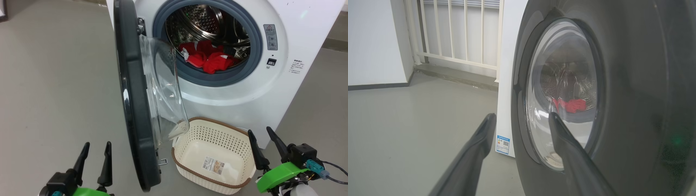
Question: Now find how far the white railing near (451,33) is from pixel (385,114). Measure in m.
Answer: about 0.97 m

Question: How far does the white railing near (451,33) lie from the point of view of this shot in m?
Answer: about 1.36 m

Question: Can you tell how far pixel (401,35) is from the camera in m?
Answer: about 1.21 m

